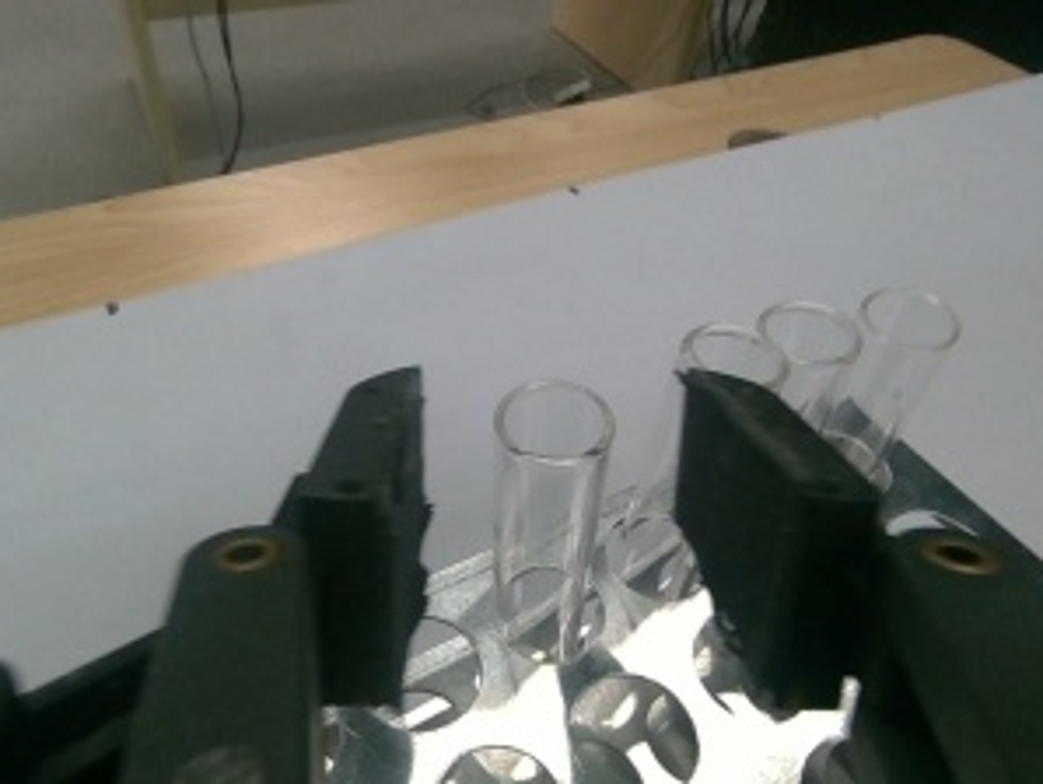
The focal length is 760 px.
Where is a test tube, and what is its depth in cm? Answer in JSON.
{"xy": [544, 470], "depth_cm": 9.5}
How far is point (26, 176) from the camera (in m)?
1.572
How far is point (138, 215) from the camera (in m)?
0.350
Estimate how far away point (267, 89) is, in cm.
184.3
